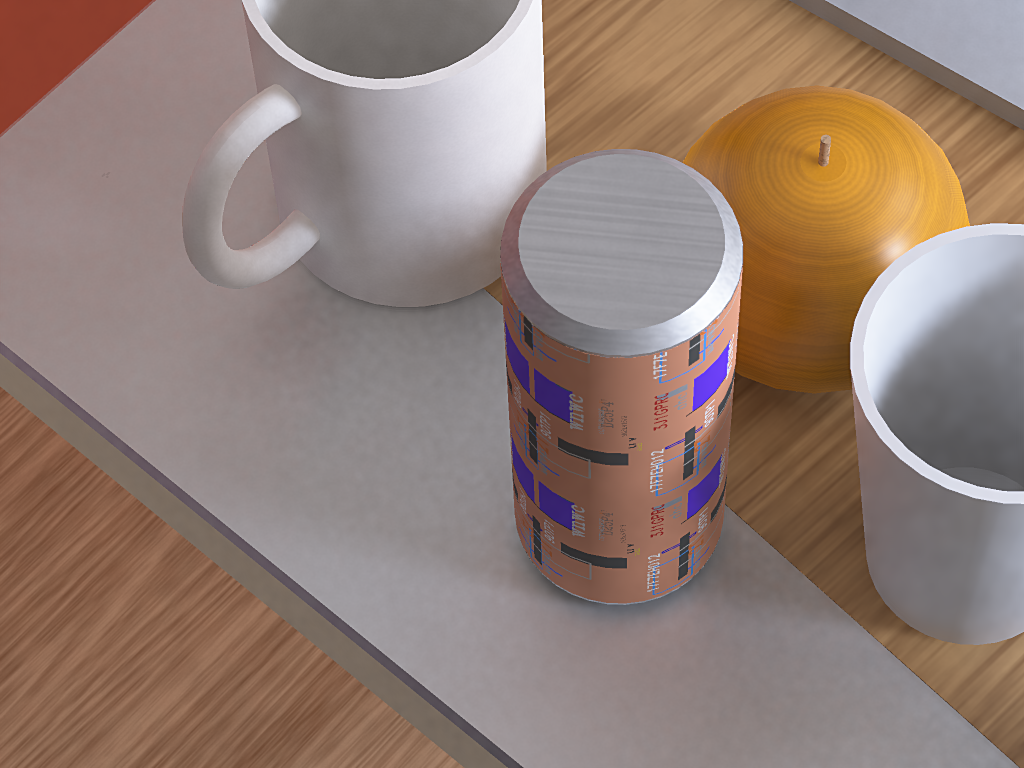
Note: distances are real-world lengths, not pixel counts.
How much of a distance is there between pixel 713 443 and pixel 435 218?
4.24 inches

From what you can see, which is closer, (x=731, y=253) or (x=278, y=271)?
(x=731, y=253)

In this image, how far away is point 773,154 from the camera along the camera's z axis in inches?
29.71

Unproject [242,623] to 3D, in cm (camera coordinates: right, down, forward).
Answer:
(-13.9, 12.4, 159.1)

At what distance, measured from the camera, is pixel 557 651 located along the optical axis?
769 millimetres

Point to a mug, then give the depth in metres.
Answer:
[380,148], 0.752 metres

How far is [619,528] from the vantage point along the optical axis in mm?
733

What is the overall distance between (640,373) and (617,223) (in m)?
0.033

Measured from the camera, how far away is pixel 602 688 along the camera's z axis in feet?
2.507

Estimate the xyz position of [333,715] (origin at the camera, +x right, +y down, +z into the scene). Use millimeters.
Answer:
(-91, 168, 1565)

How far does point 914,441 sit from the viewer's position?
30.29 inches

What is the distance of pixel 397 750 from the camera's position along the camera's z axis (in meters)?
1.555

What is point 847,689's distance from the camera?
76.2 cm

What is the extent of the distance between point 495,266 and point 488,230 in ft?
0.065

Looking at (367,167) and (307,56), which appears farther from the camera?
(307,56)

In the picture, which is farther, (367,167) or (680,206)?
(367,167)

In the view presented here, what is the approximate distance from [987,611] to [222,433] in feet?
0.667

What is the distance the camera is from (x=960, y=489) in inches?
26.66
